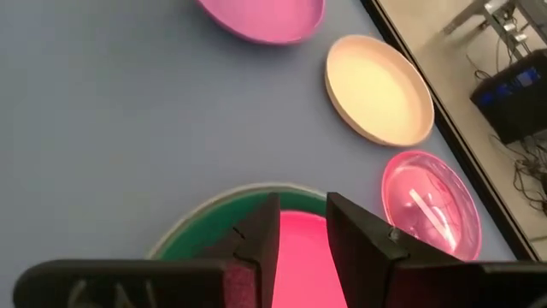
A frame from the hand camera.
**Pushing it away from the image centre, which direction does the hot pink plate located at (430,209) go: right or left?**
Right.

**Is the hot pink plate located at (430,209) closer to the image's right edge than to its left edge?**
Yes.

